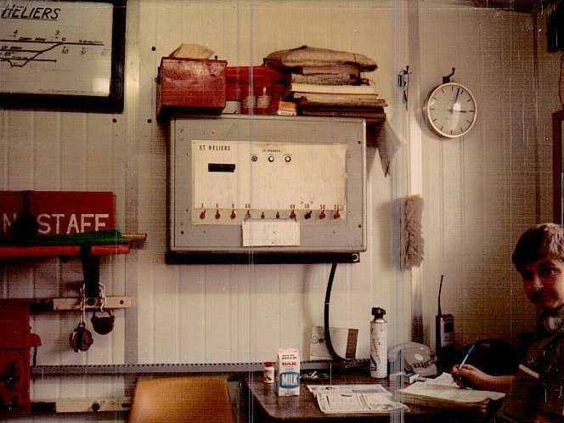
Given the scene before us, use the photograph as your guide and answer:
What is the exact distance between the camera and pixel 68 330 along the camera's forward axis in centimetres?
278

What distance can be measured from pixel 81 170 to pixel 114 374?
0.95 m

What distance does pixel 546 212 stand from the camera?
124 inches

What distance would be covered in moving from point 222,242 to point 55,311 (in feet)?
2.73

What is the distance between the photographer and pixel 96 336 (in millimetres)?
2796

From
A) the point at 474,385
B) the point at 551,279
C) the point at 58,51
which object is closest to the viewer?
the point at 551,279

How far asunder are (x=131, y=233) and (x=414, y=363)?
4.79ft

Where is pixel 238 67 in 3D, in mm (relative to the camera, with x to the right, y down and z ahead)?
(-198, -652, 2756)

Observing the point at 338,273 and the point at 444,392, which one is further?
the point at 338,273

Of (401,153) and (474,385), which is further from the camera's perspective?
(401,153)

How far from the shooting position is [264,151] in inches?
108

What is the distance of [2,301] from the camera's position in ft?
8.78

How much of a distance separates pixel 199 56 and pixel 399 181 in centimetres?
117

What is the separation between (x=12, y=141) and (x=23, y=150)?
2.5 inches

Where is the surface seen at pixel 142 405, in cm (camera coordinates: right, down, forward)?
(-61, 84, 264)

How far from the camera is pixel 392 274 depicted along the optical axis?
306cm

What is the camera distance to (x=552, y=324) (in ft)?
6.40

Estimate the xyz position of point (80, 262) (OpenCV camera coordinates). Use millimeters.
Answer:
(-926, 232, 2792)

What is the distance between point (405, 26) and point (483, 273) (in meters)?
1.34

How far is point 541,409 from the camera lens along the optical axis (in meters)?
1.88

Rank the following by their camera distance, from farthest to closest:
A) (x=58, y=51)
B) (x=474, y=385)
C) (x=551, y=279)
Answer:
(x=58, y=51), (x=474, y=385), (x=551, y=279)

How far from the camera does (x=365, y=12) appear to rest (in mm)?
3081

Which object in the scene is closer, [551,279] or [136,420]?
[551,279]
